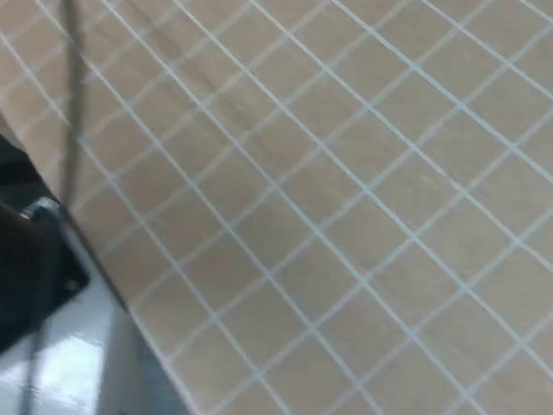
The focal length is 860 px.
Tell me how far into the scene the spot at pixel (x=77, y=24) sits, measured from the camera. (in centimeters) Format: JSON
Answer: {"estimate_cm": 73.2}
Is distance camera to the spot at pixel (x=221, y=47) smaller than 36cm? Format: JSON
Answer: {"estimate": false}
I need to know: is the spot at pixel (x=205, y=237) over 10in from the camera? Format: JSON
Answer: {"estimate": true}
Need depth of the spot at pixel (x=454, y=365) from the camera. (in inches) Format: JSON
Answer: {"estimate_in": 17.8}
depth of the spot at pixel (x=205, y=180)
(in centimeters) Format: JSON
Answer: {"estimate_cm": 59.3}
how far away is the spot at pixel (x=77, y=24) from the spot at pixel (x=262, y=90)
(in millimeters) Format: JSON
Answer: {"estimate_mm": 202}
